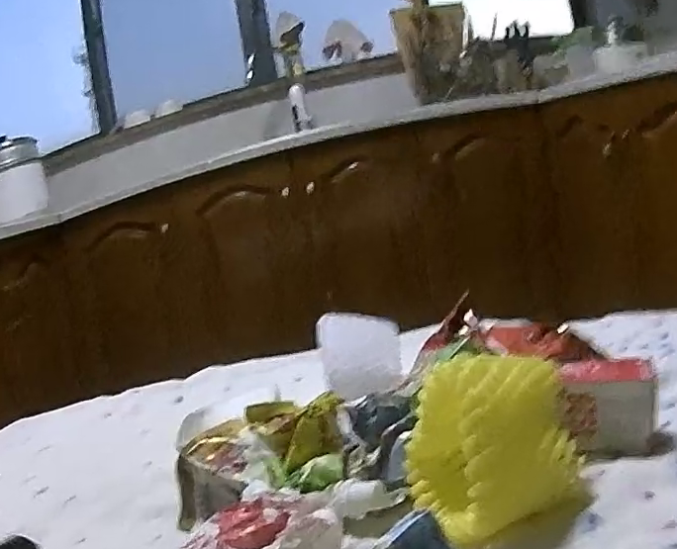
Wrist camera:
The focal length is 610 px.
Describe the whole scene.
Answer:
A pile of crumpled, colourful wrappers sits on a white speckled surface, with a bright yellow foam-like net piece in front and a red-and-white box to the right. Behind it are brown wooden cabinets under a light countertop that holds a white lidded container, a planter and other small items. Windows run along the top of the view.
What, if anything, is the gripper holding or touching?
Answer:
The gripper isn't visibly holding or touching anything.
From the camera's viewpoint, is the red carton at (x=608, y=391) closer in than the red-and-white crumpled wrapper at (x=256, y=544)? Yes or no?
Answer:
No.
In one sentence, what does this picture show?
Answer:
It shows a heap of mixed wrappers and packaging on a white patterned surface, in front of brown wooden cabinets and windows.
